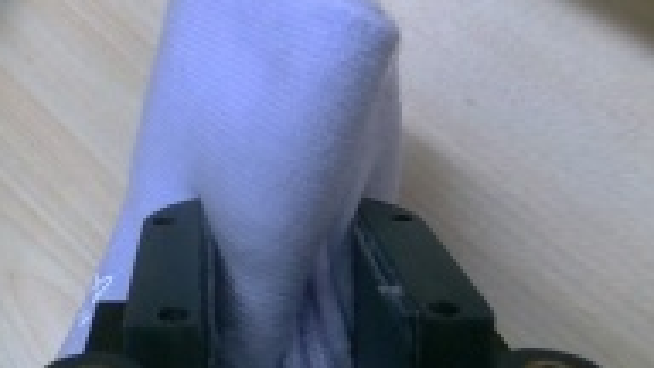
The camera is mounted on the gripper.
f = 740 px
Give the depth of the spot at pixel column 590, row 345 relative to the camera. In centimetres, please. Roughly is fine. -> 14
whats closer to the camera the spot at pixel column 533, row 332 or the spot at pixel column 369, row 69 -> spot at pixel column 369, row 69
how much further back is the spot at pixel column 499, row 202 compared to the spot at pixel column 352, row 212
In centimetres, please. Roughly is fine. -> 5
